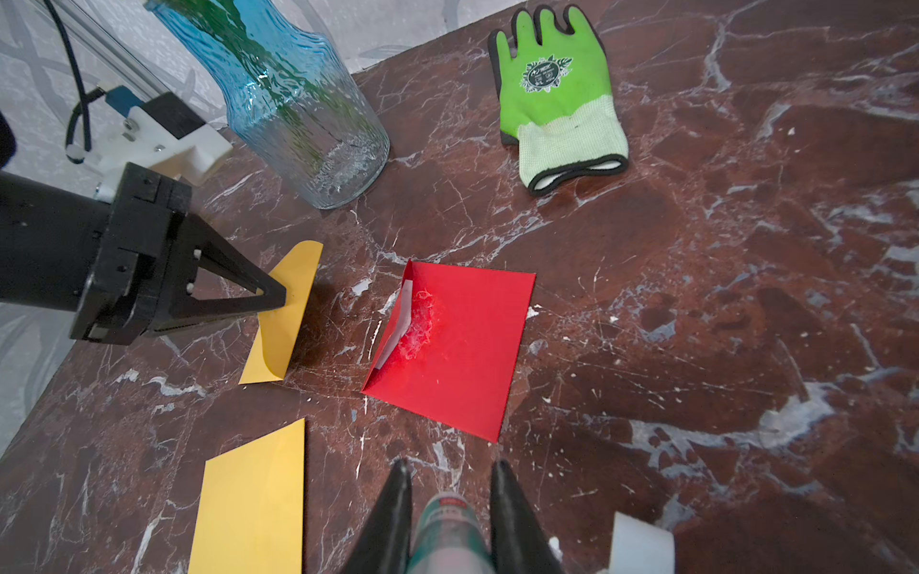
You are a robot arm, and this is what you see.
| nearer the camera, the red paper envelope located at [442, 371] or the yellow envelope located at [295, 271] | red paper envelope |
